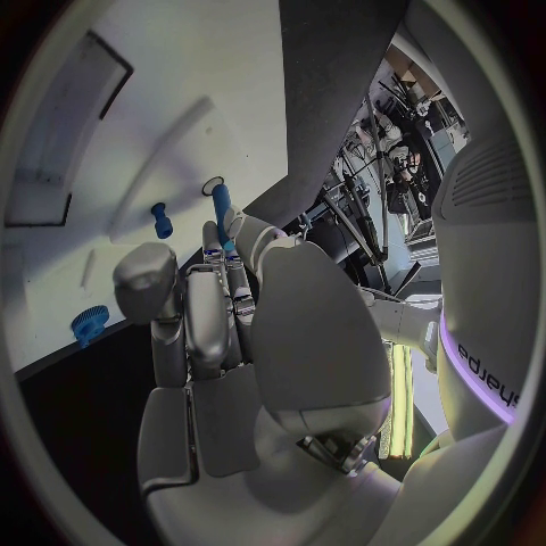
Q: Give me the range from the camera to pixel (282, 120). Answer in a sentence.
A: Measured from the camera, pixel (282, 120) is 117 millimetres away.
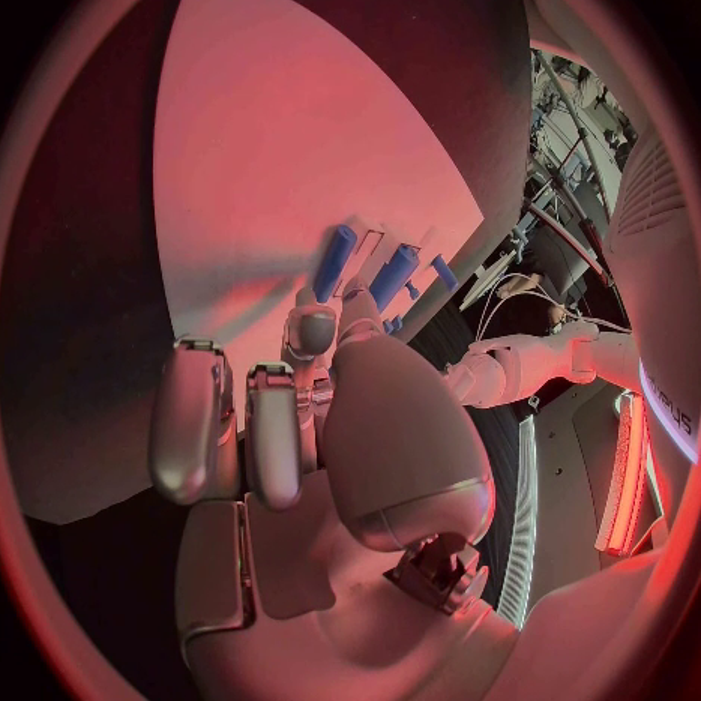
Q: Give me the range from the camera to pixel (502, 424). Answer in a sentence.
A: Measured from the camera, pixel (502, 424) is 2044 millimetres away.
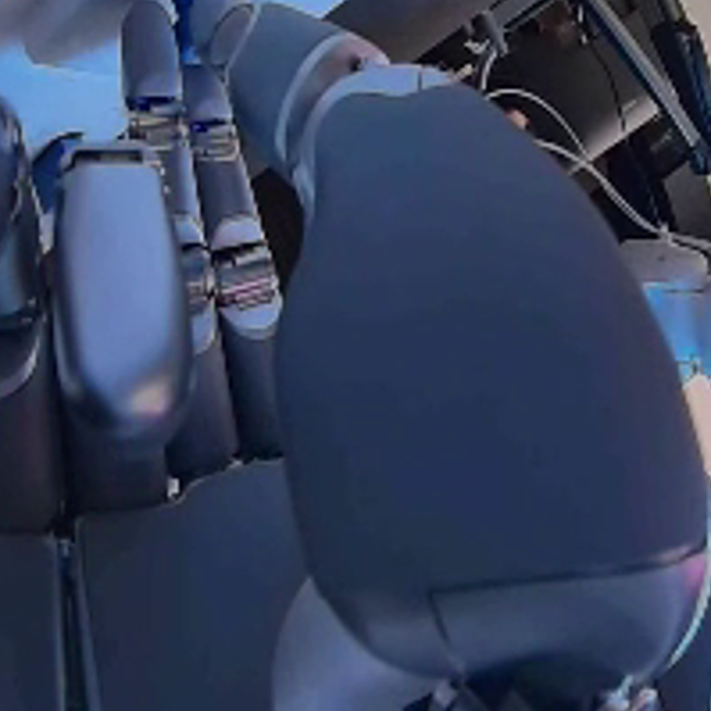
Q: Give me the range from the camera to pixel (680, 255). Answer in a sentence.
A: Measured from the camera, pixel (680, 255) is 433 millimetres away.
